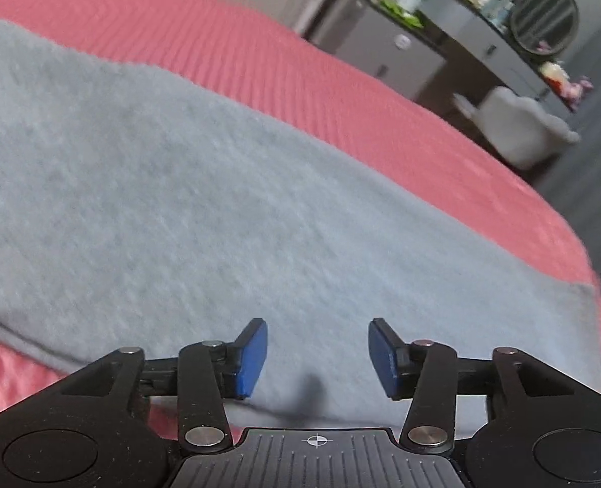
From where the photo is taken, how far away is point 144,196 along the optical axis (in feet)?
0.711

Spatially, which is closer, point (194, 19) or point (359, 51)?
point (194, 19)

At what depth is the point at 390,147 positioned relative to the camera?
47.0 cm

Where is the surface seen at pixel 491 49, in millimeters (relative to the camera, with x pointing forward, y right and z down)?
(1297, 802, -824)

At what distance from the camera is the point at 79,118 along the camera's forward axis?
217 millimetres

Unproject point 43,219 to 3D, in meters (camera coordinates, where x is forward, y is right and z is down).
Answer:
(0.178, -0.147, -0.013)

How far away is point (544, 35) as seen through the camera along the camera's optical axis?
148.0 centimetres

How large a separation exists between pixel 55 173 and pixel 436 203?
40.5 centimetres

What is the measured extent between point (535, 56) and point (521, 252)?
1745mm

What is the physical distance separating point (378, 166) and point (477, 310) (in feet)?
0.636

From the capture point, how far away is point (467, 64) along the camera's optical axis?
4.648 ft

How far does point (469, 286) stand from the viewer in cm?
35.5

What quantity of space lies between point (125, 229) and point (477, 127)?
5.336 ft

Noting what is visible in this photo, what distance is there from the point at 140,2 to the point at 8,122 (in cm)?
31.3

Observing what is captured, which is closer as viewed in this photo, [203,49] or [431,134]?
[203,49]

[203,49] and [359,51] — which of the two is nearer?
[203,49]

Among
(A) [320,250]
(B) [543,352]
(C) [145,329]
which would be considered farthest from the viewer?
(B) [543,352]

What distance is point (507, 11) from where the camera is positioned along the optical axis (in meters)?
1.404

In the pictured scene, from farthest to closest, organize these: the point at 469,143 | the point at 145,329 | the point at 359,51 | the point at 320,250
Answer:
1. the point at 359,51
2. the point at 469,143
3. the point at 320,250
4. the point at 145,329

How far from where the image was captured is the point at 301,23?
144.1 cm

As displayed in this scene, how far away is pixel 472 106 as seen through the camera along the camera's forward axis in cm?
150.9

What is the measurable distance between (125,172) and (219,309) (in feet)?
0.345

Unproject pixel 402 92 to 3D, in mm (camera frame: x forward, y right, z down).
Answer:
(1484, 430, -647)
